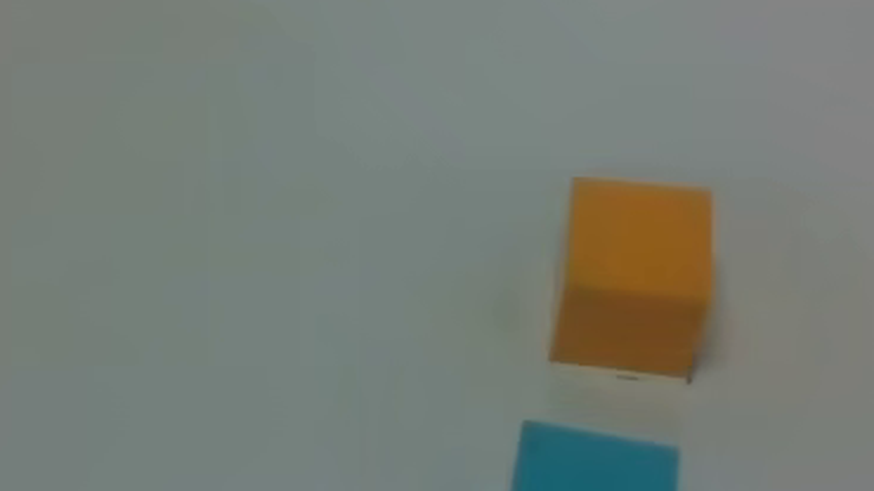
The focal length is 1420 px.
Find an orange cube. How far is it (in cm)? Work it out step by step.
Location: (636, 293)
Edge pixels: (625, 370), (648, 185)
Span in pixels = sqrt((648 - 625)^2 + (370 - 185)^2) = 186 px
Real span: about 5.4 cm
Depth = focal length * real span / span in pixels = 1420 * 5.4 / 186 = 41.2 cm
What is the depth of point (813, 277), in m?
0.442
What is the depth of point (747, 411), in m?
0.414
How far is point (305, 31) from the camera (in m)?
0.505
